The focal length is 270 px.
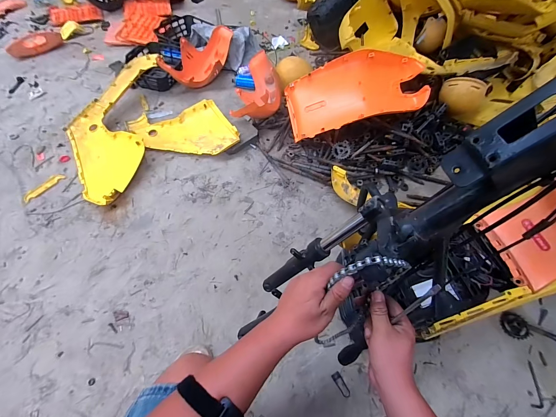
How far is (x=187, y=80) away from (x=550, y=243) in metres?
1.55

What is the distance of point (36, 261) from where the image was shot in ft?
3.30

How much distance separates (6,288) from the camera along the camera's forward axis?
0.95 metres

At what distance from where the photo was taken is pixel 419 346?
33.97 inches

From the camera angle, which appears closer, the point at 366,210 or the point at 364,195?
the point at 366,210

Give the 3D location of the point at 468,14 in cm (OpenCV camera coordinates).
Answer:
(100.1, -101.5, 136.1)

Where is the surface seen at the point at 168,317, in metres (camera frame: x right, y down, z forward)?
(-0.363, 0.361, 0.899)

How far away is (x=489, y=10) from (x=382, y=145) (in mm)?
899

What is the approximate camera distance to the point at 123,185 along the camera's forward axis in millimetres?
1159

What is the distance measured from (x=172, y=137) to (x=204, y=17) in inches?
52.60

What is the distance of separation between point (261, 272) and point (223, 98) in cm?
105.8

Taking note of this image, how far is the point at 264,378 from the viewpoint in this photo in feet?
1.10

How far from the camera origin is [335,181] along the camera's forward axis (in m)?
1.14

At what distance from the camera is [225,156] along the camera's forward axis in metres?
1.29

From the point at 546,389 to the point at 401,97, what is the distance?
47.86 inches

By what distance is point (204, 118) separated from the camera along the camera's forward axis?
4.476 feet

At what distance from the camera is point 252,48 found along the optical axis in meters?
1.68

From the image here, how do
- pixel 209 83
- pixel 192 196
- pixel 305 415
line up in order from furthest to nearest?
1. pixel 209 83
2. pixel 192 196
3. pixel 305 415

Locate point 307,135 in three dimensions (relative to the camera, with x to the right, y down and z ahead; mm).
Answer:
(146, -352, 1271)

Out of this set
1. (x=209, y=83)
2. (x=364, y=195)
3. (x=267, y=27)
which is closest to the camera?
(x=364, y=195)

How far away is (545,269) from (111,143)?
160.1 centimetres

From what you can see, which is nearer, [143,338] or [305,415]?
[305,415]

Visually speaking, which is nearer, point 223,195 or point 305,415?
point 305,415
